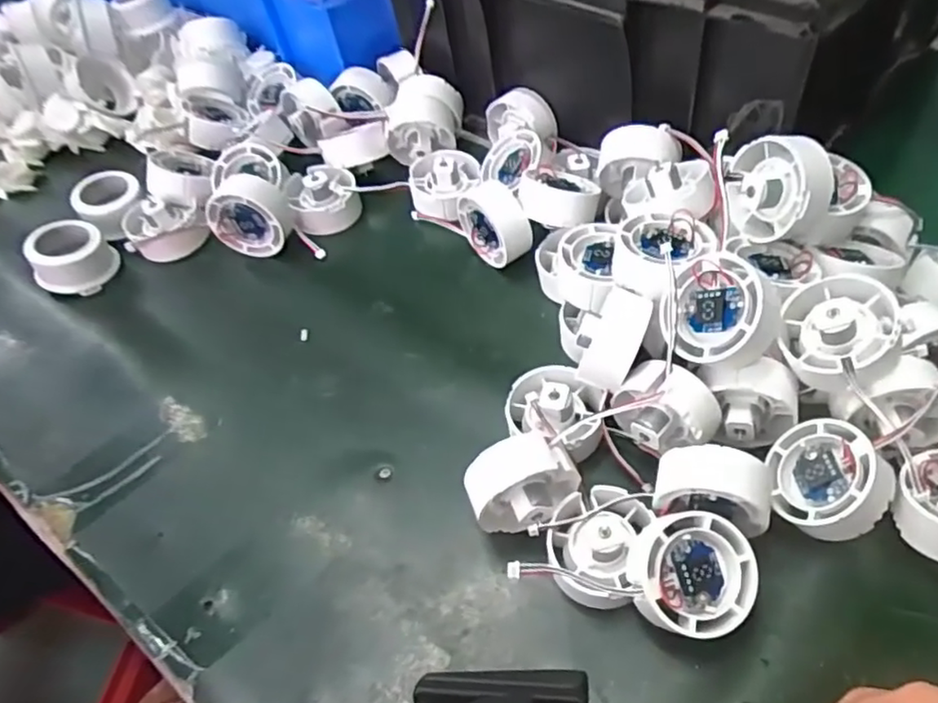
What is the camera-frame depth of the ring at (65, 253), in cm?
46.7
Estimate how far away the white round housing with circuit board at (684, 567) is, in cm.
29.8
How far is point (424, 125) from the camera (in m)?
0.492
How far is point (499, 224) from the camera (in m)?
0.432
